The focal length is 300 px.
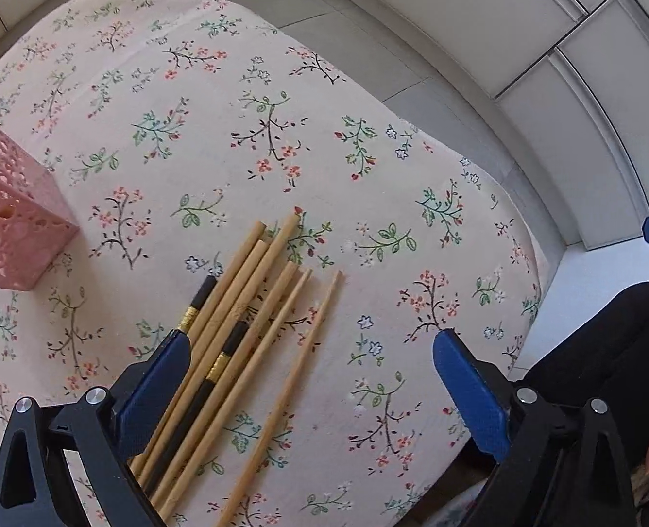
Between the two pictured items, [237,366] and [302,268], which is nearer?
[237,366]

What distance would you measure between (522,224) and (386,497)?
0.860ft

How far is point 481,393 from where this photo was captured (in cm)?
7.4

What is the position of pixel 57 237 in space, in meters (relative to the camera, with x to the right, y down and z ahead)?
(-0.173, -0.015, 0.135)

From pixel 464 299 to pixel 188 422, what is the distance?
21.0cm

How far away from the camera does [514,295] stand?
222mm

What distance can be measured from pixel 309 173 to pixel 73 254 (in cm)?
17.5

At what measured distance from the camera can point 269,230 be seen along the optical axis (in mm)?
184

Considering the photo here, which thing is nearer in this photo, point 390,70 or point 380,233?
point 380,233

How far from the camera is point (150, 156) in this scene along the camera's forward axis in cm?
17.1

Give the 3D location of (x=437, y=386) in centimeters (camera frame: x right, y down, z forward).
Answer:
(8.2, 9.0, 19.4)

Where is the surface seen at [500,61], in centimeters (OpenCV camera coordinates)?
(35.9, -39.7, 42.1)

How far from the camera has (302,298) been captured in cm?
18.2

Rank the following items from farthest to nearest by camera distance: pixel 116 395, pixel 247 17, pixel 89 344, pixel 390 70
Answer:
pixel 390 70, pixel 247 17, pixel 89 344, pixel 116 395

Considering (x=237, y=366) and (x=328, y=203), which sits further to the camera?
(x=328, y=203)

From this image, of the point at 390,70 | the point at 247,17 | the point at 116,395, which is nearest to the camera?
the point at 116,395

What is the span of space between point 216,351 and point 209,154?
127mm

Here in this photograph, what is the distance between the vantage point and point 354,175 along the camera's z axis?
0.202 meters

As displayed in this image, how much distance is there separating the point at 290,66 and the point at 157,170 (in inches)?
5.30

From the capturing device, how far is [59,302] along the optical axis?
14.3 cm

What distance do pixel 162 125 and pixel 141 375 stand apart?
0.587 feet

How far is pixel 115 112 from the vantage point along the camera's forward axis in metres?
0.168

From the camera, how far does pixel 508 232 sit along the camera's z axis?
0.766ft
